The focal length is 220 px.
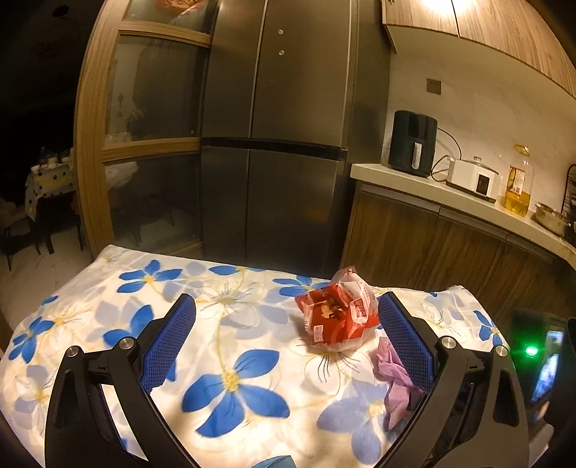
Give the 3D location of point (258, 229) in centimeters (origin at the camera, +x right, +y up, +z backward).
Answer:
(-11.4, 2.6, -90.1)

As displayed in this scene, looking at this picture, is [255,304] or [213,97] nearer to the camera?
[255,304]

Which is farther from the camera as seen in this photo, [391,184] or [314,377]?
[391,184]

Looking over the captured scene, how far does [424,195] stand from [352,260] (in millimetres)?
382

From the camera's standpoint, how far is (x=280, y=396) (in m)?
0.161

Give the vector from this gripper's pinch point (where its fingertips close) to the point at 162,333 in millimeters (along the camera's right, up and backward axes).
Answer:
(-49, -4, 58)

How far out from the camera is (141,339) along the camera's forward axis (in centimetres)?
6.6

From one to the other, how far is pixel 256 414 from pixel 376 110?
1.118 meters

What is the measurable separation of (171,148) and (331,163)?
0.750 meters

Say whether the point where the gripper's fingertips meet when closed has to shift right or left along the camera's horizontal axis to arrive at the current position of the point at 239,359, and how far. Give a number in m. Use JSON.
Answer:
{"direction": "left", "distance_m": 0.047}

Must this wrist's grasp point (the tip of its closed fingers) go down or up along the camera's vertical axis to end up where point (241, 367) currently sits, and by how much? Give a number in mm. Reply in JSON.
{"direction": "down", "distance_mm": 94}

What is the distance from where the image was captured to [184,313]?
9.4 cm

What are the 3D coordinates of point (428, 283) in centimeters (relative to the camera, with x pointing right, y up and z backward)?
(52.7, -17.7, -69.4)

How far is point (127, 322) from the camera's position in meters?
0.201

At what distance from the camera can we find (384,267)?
0.786 metres

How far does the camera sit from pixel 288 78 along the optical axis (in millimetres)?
621

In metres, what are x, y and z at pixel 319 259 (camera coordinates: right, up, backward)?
(0.118, -0.085, -0.786)

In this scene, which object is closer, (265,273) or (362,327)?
(362,327)

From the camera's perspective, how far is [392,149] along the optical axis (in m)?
0.921

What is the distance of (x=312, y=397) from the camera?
6.41 inches

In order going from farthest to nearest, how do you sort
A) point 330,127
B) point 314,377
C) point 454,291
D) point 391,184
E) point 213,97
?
point 213,97, point 391,184, point 330,127, point 454,291, point 314,377

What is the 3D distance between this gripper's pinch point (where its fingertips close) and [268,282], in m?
0.203

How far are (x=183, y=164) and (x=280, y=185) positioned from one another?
60.5cm

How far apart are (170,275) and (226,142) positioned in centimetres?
73.5

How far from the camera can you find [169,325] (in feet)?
0.257

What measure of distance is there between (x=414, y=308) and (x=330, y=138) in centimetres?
52.9

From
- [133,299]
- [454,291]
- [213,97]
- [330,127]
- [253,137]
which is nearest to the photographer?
[133,299]
